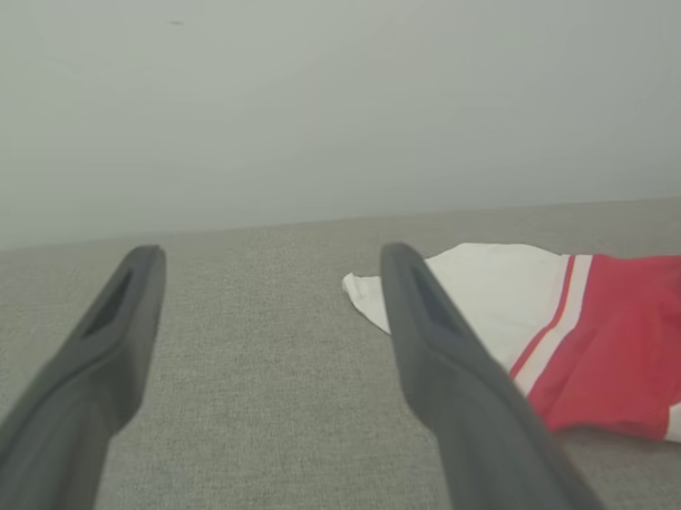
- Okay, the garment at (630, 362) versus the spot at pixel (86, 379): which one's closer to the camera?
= spot at pixel (86, 379)
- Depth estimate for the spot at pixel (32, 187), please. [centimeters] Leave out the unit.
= 59.4
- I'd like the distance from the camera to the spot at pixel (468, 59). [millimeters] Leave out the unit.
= 585
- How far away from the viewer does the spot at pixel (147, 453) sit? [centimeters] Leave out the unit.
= 25.9
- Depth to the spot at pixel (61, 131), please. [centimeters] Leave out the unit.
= 56.8
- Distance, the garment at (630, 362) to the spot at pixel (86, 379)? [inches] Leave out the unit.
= 10.6
